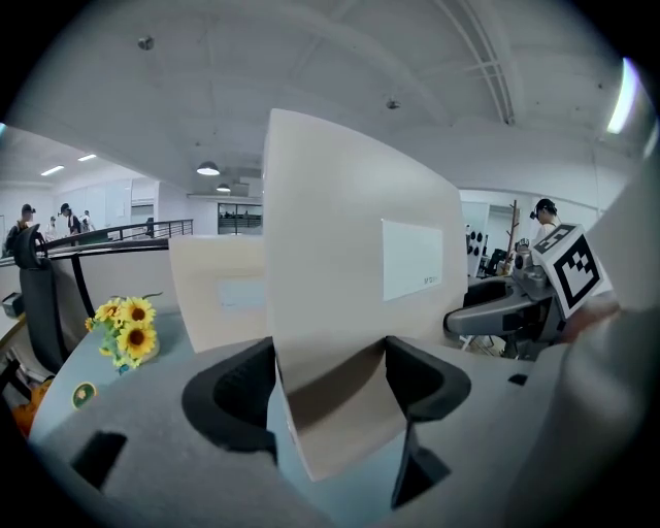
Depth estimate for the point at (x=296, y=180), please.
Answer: Estimated at 7.9 centimeters.
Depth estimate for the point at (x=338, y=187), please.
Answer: Estimated at 9.1 centimeters.
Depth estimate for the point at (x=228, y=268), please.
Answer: Estimated at 22.9 centimeters.
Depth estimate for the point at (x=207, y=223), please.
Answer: Estimated at 545.1 centimeters.
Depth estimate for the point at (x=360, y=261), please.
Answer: Estimated at 9.8 centimeters.
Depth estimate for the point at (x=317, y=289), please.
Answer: Estimated at 8.6 centimeters.
